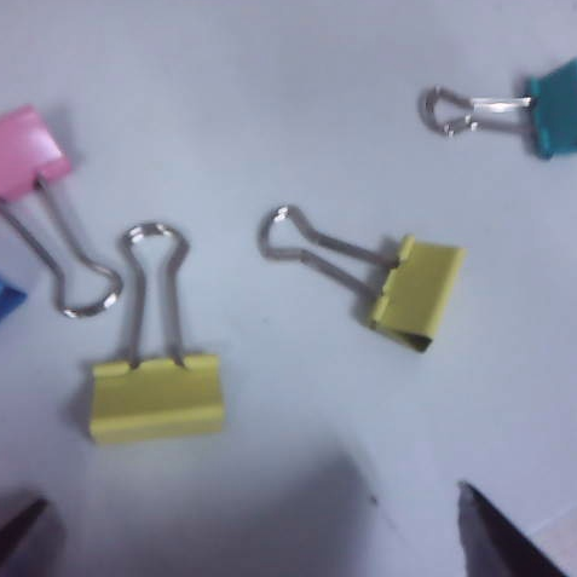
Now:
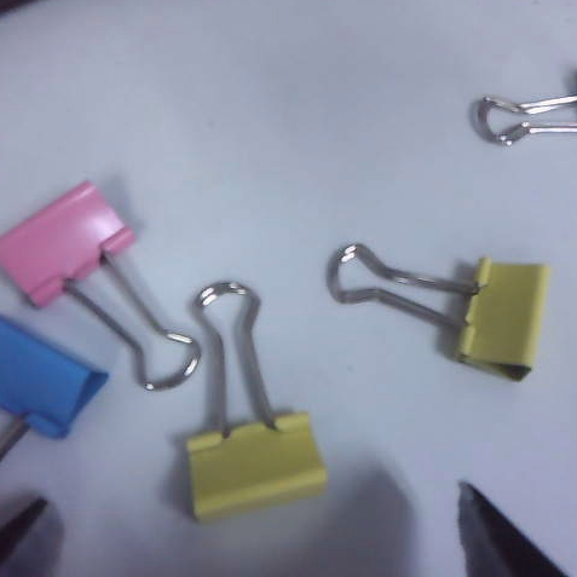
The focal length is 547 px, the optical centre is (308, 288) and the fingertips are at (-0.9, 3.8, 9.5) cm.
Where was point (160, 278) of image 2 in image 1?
[92, 211]
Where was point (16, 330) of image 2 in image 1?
out of view
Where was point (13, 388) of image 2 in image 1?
out of view
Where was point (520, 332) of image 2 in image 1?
[428, 306]
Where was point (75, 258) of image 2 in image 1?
[8, 178]
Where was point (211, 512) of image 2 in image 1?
[105, 432]
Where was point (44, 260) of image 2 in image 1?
out of view
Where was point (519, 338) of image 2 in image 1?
[426, 311]
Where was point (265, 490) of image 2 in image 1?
[162, 419]
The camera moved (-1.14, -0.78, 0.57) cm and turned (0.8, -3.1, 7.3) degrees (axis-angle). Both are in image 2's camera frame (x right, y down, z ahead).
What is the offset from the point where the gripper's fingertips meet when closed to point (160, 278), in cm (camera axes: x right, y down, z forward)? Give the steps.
Match in image 1: (92, 211)
Lens distortion: small
Without the rotation = (92, 211) rotated by (-0.8, 3.1, -7.3) degrees = (118, 246)
Disparity in x = 118 - 160 = -42 px
Pixels from centre = 118 - 308 = -190 px
Depth = (focal length * move right - pixels from centre * move ahead) / disparity = (547 * (-1.14) - (-190) * 0.57) / (-42) = (-623.58 - (-108.3)) / (-42) = -515.28 / (-42) = 12.3 cm
Right of the camera = (x - centre x) * depth / focal length = (160 - 308) * 12.3 / 547 = -3.3 cm
Down from the camera = (y - centre y) * depth / focal length = (278 - 288) * 12.3 / 547 = -0.2 cm
Offset = (right, down, depth) - fingertips = (-3.3, -0.2, 12.3) - (-0.9, 3.8, 9.5) = (-2.4, -4.0, 2.8) cm
Is that point where the fingertips would close? no
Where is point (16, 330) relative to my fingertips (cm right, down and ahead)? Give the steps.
Match in image 1: out of view, so can't triangulate
Depth: about 11.0 cm
Right of the camera = (x - centre x) * depth / focal length = (16 - 308) * 11.0 / 547 = -5.9 cm
Down from the camera = (y - centre y) * depth / focal length = (330 - 288) * 11.0 / 547 = 0.8 cm
Offset = (right, down, depth) - fingertips = (-5.9, 0.8, 11.0) - (-0.9, 3.8, 9.5) = (-5.0, -3.0, 1.5) cm
Is that point where the fingertips would close? no
